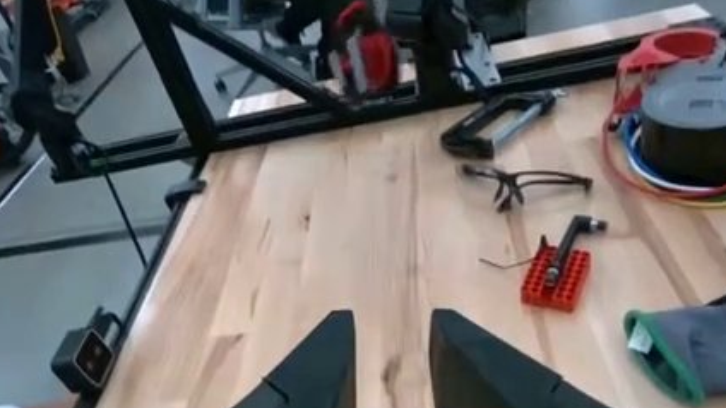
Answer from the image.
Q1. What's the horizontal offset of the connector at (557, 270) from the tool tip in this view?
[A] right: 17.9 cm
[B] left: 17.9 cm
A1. [A]

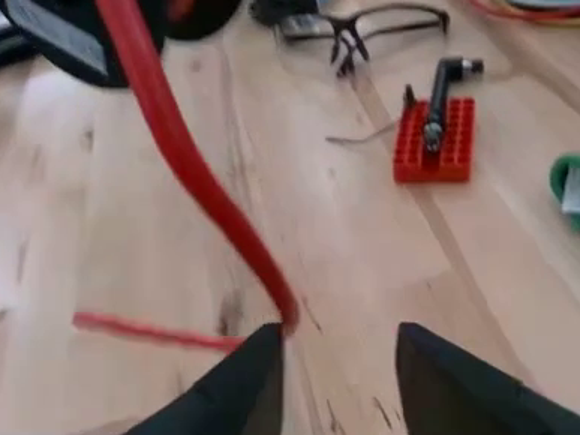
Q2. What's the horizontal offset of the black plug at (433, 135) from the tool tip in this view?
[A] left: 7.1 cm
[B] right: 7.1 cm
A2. [B]

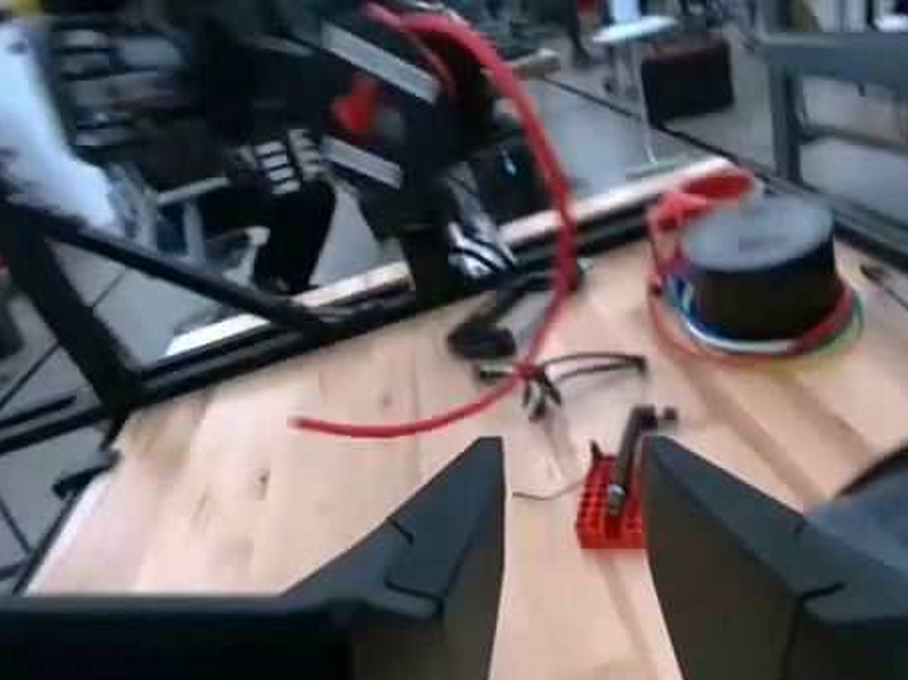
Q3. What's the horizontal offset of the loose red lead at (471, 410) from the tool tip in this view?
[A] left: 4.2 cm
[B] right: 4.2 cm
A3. [A]

